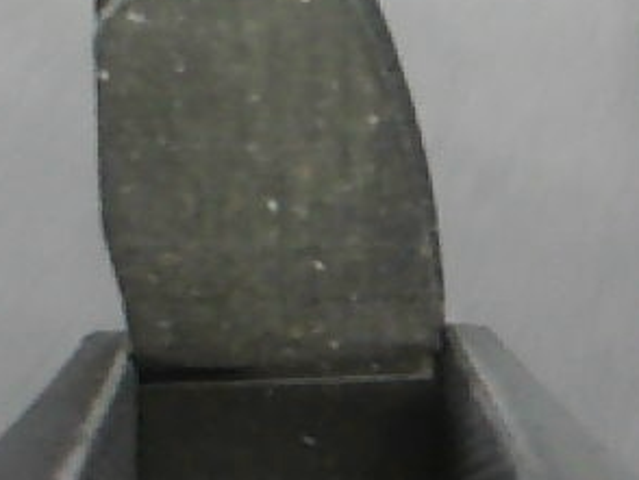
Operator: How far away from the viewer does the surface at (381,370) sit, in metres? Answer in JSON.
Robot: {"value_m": 0.118}
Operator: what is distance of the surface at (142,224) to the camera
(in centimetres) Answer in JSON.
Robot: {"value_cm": 11.1}
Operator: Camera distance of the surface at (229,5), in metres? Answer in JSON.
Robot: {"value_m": 0.104}
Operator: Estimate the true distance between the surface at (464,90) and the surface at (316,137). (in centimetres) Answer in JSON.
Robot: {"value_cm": 39.7}
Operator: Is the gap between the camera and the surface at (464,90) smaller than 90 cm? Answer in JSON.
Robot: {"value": true}
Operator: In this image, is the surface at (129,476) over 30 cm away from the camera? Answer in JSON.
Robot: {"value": false}
